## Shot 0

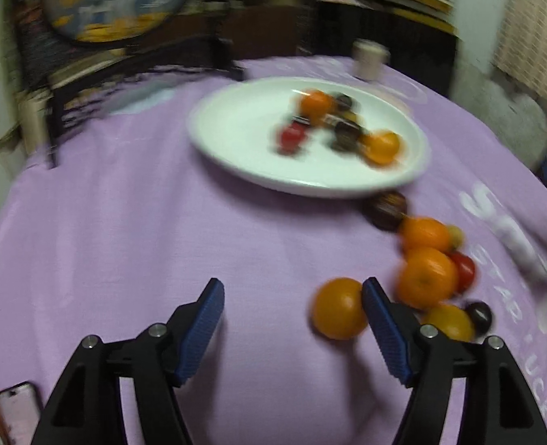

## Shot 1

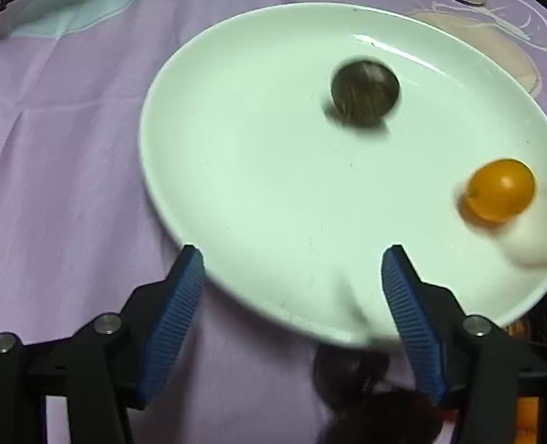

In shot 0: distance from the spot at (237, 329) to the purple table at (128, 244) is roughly 110 mm
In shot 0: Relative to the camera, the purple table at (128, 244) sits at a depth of 176 mm.
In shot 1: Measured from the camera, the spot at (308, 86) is 242 mm away.
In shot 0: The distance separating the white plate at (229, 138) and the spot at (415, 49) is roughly 1316 mm.
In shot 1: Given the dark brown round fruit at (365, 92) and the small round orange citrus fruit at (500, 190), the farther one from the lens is the dark brown round fruit.
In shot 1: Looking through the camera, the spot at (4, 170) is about 196 mm away.
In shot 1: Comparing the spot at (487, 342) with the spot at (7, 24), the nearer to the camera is the spot at (487, 342).
